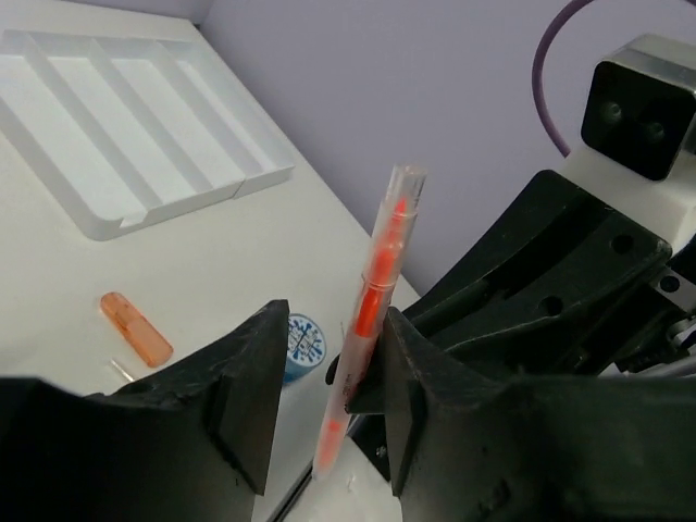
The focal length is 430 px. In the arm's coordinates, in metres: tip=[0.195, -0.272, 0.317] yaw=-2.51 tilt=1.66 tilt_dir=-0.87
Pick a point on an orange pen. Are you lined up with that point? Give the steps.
Orange pen: at (375, 310)
Spot straight below the gripper: (88, 514)
Error right in the image ≈ 0.001 m
Error up in the image ≈ -0.013 m (measured parallel to the ground, though from here the point appears above the landing spot)
Image right, in the arm's axes = (cos(yaw), sin(yaw)) = (cos(-2.51), sin(-2.51)) = (-0.807, -0.590)
Image up, in the arm's axes = (-sin(yaw), cos(yaw)) = (0.590, -0.807)
Move = error right * image right + error up * image up = 0.001 * (-0.807, -0.590) + (-0.013) * (0.590, -0.807) = (-0.008, 0.010) m
New position = tip + move = (0.195, -0.272) + (-0.008, 0.010) = (0.187, -0.262) m
Length of the move = sqrt((-0.008)^2 + 0.010^2) = 0.013 m
Lined up (within 0.02 m)? 0.013 < 0.02, so yes
